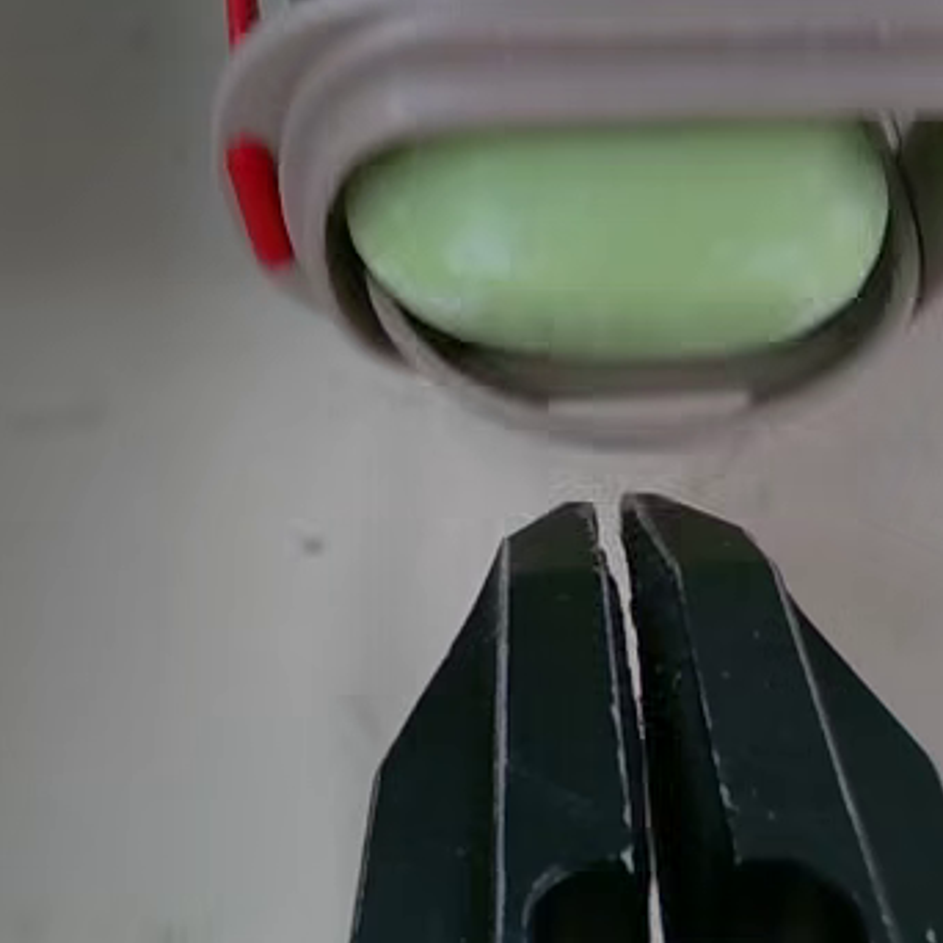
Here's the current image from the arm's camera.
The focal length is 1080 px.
**How much does the green soap at (674,241) measure along its longest side?**
roughly 4.1 cm

**what is distance of the green soap at (674,241) to the camera**
roughly 7.9 cm

**the green soap at (674,241), width**
roughly 1.7 cm

